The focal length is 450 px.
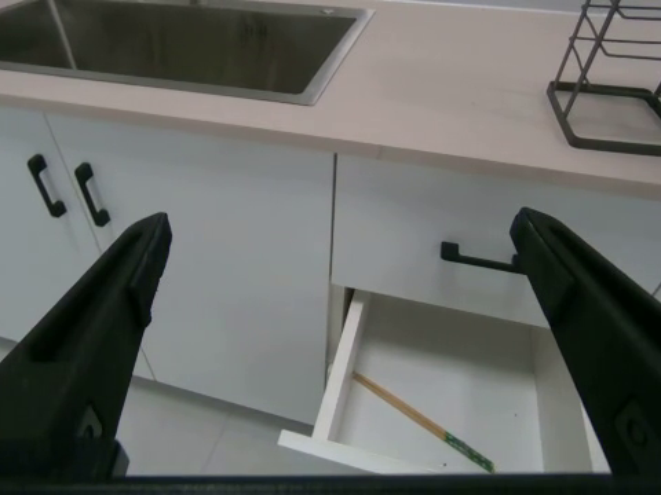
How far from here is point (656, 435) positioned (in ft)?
0.257

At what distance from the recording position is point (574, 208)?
1.571 ft

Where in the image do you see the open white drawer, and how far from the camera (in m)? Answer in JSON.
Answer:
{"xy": [336, 370], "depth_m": 0.584}

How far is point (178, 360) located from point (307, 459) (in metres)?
0.485

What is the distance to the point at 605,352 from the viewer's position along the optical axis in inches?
3.69

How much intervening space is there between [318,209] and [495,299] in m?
0.255

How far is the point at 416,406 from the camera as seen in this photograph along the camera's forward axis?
2.283ft

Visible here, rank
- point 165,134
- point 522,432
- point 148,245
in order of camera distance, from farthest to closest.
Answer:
point 522,432, point 165,134, point 148,245

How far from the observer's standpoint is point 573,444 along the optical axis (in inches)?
22.27

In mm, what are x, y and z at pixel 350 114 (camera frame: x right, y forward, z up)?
(23, 520, 153)

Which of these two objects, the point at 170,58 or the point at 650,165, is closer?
the point at 650,165

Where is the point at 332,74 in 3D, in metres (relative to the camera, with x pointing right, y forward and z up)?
(0.003, 0.611, 0.234)

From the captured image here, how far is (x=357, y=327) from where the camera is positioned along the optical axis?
2.098 feet

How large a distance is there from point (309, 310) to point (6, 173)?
1.637 feet

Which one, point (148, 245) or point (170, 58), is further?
point (170, 58)

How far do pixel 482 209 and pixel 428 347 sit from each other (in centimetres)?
34.0

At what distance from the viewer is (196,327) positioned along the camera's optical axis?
782 millimetres

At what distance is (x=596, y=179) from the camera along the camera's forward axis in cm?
43.8
